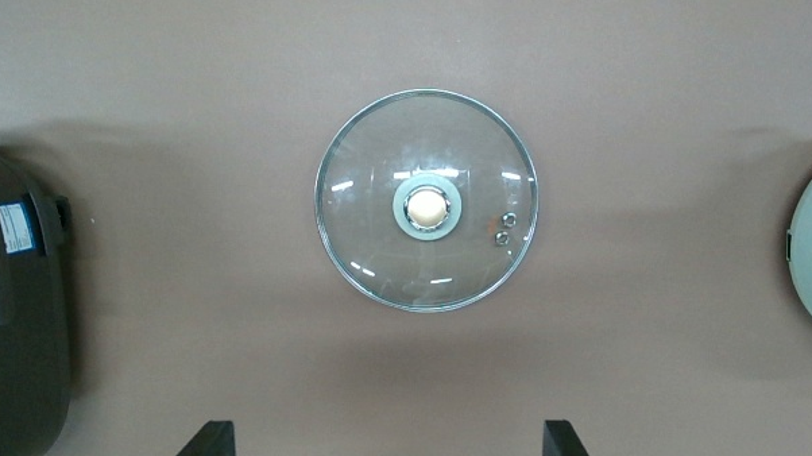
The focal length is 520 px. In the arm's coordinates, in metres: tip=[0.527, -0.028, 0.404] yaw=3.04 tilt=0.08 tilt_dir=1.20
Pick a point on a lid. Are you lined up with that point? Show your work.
Lid: pixel (426, 185)
Where the gripper would land: (421, 234)
Gap right in the image ≈ 0.006 m
Gap up in the image ≈ 0.051 m
Image right, in the arm's axes = (cos(yaw), sin(yaw)) = (cos(3.04), sin(3.04)) = (-0.995, 0.101)
Image up, in the arm's axes = (-sin(yaw), cos(yaw)) = (-0.101, -0.995)
Move = gap right × image right + gap up × image up = 0.006 × (-0.995, 0.101) + 0.051 × (-0.101, -0.995) = (-0.011, -0.050) m
Target = tip + move = (0.527, -0.028) + (-0.011, -0.050) = (0.516, -0.078) m
Length of the move = √((-0.011)² + (-0.050)²) = 0.051 m
Lined up (within 0.02 m)? 0.051 ≥ 0.02, so no
